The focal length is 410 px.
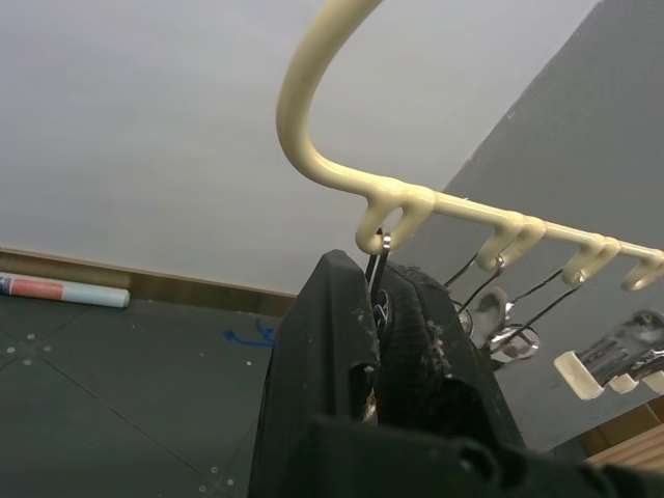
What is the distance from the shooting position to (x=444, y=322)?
7.1 centimetres

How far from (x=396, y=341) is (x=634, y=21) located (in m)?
0.893

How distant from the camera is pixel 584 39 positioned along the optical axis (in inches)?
29.70

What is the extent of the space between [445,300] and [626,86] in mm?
858

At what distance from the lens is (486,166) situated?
0.939 meters

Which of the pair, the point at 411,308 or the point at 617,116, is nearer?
the point at 411,308

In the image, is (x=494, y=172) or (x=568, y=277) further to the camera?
(x=494, y=172)

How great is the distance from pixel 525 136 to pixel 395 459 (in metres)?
0.941

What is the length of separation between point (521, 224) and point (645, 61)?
80.0 cm

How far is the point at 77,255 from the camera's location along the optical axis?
803 millimetres

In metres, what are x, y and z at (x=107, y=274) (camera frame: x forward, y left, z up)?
(0.876, 0.484, -0.057)

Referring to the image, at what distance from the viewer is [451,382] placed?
0.205 feet

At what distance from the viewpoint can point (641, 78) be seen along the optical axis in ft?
2.270

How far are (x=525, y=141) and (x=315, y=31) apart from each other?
91.2 centimetres

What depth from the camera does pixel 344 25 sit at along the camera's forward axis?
7.2 centimetres

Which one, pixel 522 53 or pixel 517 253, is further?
pixel 522 53

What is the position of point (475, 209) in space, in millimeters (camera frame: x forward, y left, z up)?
(108, -38, 10)

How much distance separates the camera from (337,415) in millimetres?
63

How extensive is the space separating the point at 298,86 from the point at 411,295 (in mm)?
44

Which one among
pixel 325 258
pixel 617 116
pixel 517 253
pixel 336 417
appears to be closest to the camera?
pixel 336 417

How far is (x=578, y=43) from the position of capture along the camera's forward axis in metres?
0.763

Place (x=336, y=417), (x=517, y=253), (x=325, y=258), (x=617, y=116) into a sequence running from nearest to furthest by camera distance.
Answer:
1. (x=336, y=417)
2. (x=325, y=258)
3. (x=517, y=253)
4. (x=617, y=116)

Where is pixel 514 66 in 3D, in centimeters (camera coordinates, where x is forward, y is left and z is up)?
(81.2, -36.5, 36.3)
